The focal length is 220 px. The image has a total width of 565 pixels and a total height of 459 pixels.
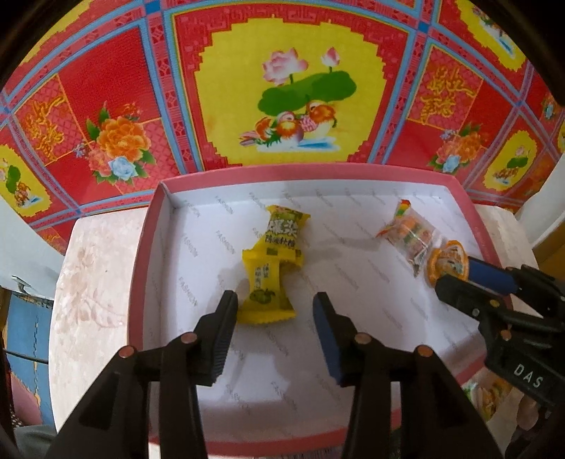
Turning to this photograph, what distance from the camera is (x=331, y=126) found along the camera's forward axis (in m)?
0.127

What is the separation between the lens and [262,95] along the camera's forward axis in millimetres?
105

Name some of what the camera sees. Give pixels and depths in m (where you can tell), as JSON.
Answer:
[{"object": "red floral cloth", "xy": [116, 88]}, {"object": "shallow pink box", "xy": [141, 254], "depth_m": 0.114}, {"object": "pale tabletop", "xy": [91, 282], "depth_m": 0.130}]

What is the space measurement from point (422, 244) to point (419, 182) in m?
0.077

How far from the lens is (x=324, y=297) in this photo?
0.110 meters

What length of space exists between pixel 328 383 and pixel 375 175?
16.1 cm

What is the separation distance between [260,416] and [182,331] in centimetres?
7.1

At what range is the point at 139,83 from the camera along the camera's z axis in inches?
3.18

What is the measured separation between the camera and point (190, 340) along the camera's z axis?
7.4cm

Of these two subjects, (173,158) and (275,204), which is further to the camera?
(275,204)

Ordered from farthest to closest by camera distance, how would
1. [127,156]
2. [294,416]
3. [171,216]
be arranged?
[171,216] → [127,156] → [294,416]

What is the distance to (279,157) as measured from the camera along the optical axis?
14.8cm

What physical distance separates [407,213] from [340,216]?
56 millimetres

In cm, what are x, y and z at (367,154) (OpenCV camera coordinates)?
(7.4, -6.8, 14.8)

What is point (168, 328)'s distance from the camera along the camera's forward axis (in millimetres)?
118

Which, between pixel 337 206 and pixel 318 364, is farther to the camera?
pixel 337 206

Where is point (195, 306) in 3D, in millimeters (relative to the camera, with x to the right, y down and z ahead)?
(-50, 42, 127)

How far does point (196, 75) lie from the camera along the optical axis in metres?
0.087
